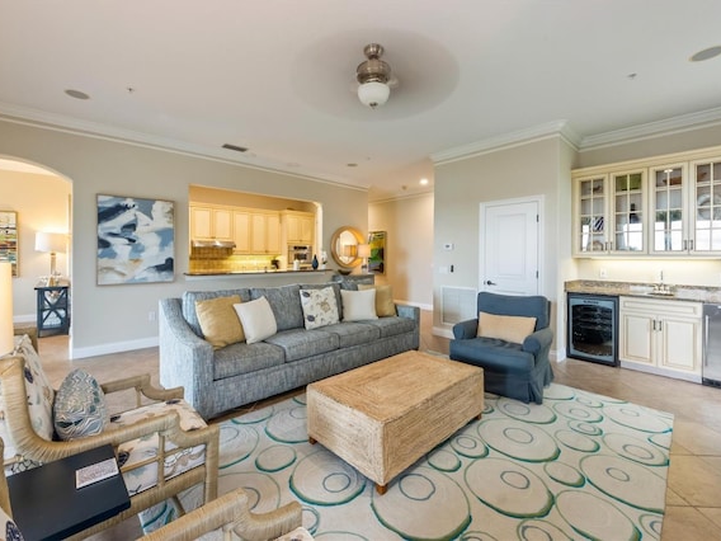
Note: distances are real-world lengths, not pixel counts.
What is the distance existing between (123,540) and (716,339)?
497cm

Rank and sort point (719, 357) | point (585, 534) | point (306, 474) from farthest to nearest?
point (719, 357) > point (306, 474) > point (585, 534)

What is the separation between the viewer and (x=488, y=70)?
294 centimetres

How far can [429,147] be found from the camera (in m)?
5.02

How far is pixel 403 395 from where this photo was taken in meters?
2.19

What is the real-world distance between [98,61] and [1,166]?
17.6 ft

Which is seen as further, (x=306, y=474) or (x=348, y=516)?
(x=306, y=474)

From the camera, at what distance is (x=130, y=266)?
466cm

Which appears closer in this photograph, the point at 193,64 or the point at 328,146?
the point at 193,64

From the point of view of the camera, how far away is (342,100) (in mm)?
3531

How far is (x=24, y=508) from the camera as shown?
1.05m

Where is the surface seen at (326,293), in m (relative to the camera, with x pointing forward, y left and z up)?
(4.01, 0.39, -0.28)

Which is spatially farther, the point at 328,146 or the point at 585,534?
the point at 328,146

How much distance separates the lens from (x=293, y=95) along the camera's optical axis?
3473mm

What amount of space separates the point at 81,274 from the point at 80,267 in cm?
10

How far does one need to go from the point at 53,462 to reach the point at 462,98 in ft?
12.9

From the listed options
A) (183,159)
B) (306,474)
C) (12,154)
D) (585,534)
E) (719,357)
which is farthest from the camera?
(183,159)

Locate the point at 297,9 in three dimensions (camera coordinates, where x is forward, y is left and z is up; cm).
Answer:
(225, 41, 172)

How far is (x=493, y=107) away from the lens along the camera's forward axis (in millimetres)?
3655

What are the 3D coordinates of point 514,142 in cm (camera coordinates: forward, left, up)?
(448, -206, 170)

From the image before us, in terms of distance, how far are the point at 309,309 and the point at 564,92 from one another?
3414 millimetres

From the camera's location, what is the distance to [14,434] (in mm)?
1246

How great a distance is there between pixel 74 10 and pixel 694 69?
4.85 meters
